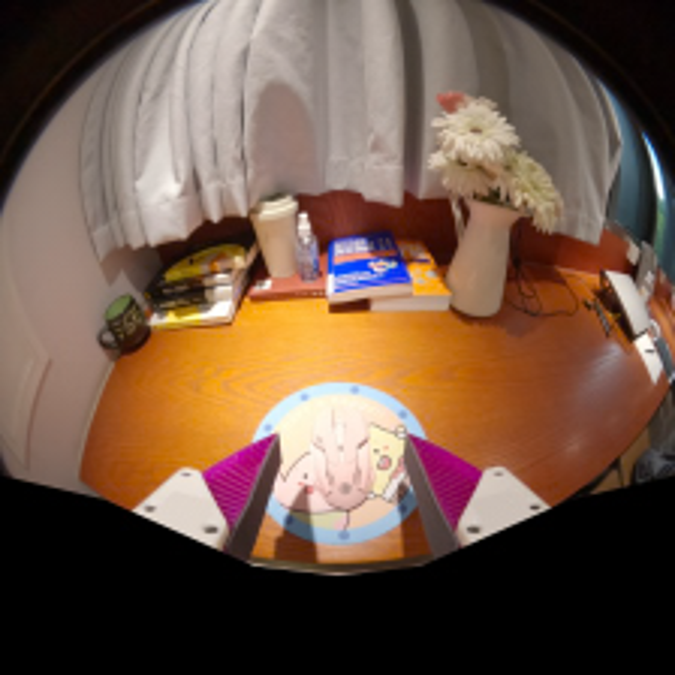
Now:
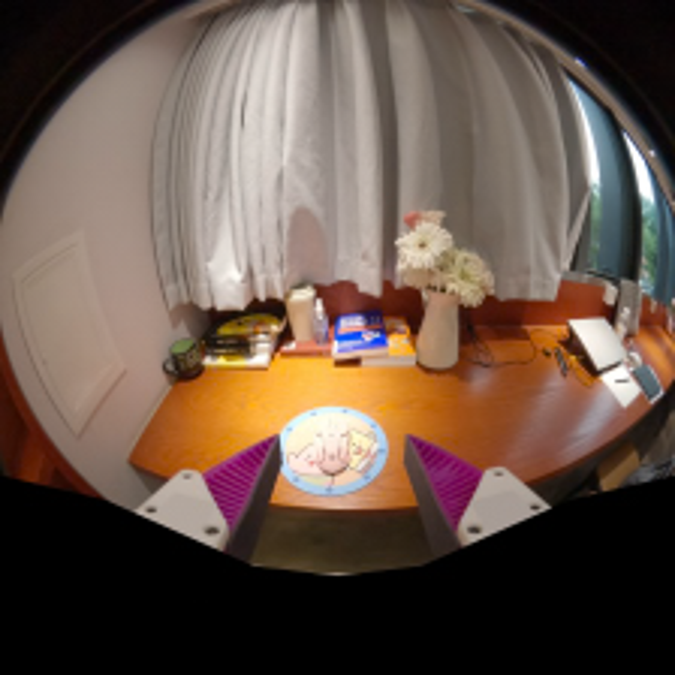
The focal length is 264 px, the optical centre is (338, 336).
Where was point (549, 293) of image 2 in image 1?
[594, 236]
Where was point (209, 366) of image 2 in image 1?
[155, 327]
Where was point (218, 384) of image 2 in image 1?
[168, 354]
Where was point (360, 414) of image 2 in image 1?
[378, 393]
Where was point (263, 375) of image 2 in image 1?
[226, 333]
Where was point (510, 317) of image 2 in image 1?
[543, 255]
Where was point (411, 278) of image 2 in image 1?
[456, 179]
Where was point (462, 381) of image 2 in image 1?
[511, 335]
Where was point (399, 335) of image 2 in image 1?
[421, 267]
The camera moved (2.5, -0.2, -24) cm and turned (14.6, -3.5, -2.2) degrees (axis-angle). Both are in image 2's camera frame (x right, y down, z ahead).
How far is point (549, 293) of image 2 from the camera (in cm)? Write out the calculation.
In image 1: (594, 236)
Lens distortion: too large to triangulate
Depth ≈ 62.5 cm
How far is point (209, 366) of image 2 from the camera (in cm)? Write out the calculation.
In image 1: (155, 327)
Lens distortion: too large to triangulate
Depth ≈ 72.4 cm
